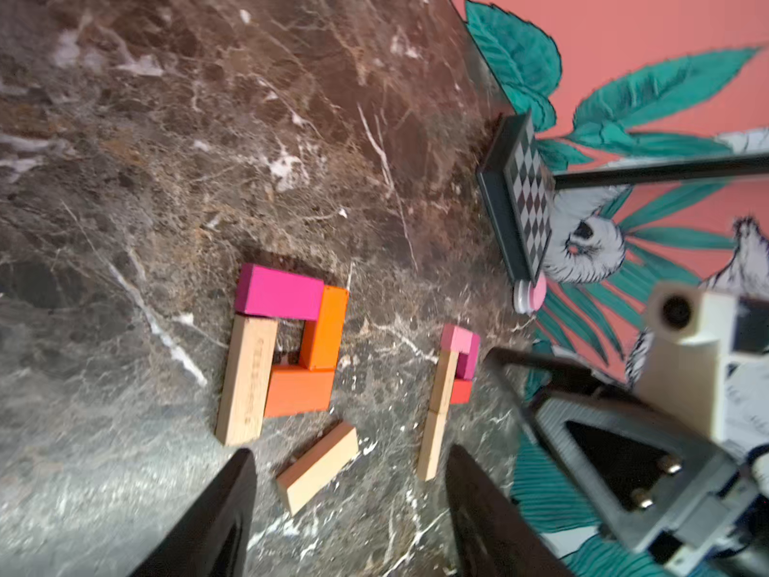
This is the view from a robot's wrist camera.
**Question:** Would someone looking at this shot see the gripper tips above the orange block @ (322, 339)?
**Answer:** No.

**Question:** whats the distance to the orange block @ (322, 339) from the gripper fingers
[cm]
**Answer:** 15.3 cm.

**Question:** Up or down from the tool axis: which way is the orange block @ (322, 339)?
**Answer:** Down.

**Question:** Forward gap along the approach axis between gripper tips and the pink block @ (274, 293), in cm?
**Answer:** 12.3 cm.

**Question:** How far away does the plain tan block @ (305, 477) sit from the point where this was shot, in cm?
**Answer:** 24.9 cm.

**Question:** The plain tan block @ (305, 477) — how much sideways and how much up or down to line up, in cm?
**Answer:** Left: 3.2 cm; down: 15.1 cm.

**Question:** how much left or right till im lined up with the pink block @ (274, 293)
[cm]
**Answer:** Left: 4.8 cm.

